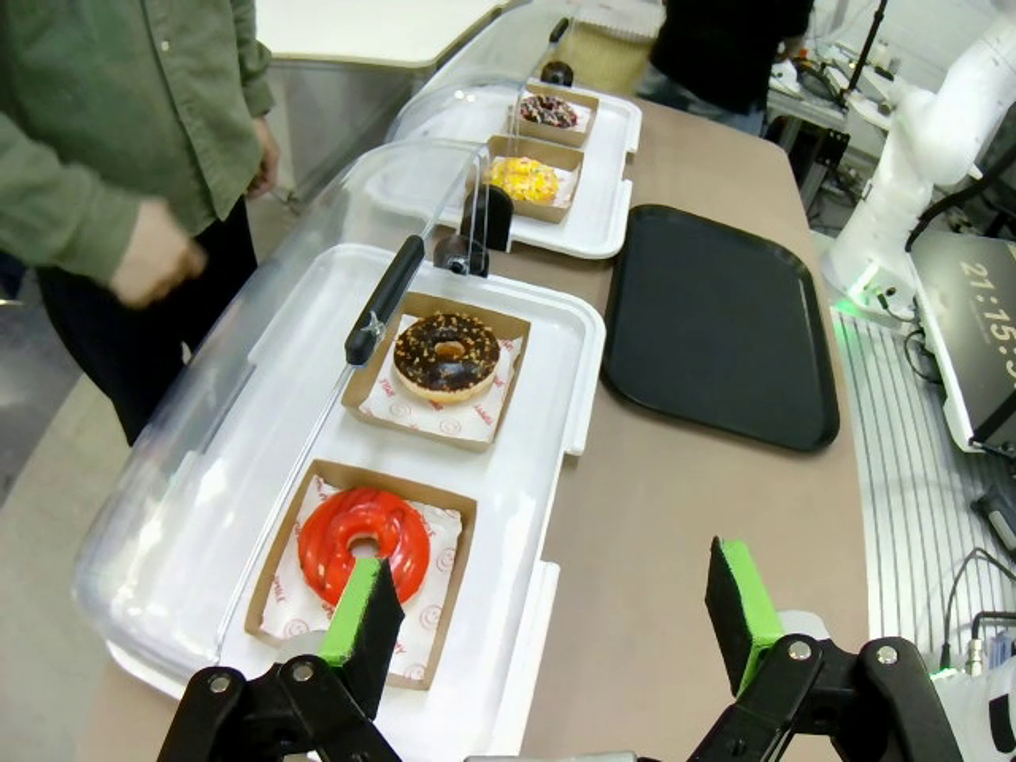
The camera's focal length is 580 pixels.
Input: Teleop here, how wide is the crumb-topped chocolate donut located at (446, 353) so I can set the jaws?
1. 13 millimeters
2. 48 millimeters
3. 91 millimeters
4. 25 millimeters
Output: 3
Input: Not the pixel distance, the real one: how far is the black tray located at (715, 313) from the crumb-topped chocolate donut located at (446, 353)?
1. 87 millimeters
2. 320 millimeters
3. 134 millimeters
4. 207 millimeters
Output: 2
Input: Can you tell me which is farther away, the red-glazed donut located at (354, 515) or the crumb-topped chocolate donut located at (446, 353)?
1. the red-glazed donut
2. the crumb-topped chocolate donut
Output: 2
